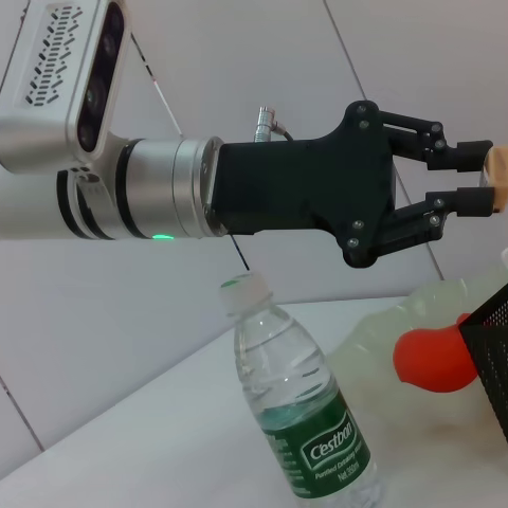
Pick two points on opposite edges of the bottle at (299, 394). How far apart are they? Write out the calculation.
Physical size ~ 5.7 cm
Endpoints: (254, 416), (333, 378)
Size in the image = sqrt((333 - 254)**2 + (416 - 378)**2) = 88 px
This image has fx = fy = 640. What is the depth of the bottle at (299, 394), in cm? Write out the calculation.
Depth = focal length * physical size / size in the image = 640 * 5.7 / 88 = 41.5 cm
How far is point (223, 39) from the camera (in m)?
0.858
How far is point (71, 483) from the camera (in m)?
0.722
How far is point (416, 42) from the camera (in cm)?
65.1
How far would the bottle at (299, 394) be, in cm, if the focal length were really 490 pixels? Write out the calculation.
Depth = focal length * physical size / size in the image = 490 * 5.7 / 88 = 31.7 cm
